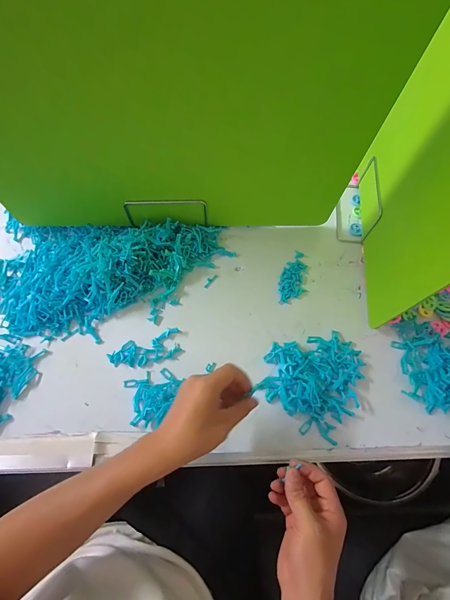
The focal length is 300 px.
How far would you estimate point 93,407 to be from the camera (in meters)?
0.478

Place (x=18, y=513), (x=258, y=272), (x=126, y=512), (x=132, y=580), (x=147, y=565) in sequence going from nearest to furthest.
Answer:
(x=18, y=513)
(x=132, y=580)
(x=147, y=565)
(x=126, y=512)
(x=258, y=272)

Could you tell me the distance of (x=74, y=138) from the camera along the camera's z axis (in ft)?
1.590

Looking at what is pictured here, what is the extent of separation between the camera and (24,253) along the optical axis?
0.576m

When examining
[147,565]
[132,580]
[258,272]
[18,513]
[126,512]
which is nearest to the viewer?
[18,513]

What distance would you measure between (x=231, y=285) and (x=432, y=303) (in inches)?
14.50

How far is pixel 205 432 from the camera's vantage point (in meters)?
0.344

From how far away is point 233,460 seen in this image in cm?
44.9

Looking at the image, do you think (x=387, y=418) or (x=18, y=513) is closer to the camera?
(x=18, y=513)

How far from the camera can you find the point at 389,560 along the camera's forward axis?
1.713ft

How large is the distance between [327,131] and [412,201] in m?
0.216

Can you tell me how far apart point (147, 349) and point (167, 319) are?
63 mm

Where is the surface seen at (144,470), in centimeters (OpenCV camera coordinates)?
(-8.6, 18.2, 32.2)

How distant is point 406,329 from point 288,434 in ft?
0.925

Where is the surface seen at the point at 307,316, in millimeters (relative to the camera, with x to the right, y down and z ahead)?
(150, 30, 546)

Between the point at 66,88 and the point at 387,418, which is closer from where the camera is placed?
the point at 66,88

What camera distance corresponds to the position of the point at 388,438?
0.470 metres

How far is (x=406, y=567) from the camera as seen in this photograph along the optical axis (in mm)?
491

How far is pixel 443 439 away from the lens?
469 millimetres

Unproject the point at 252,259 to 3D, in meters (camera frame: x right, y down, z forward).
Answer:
(0.054, -0.080, 0.590)

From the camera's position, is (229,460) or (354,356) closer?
(229,460)

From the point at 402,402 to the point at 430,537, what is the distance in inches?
10.01

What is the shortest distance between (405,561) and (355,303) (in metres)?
0.435
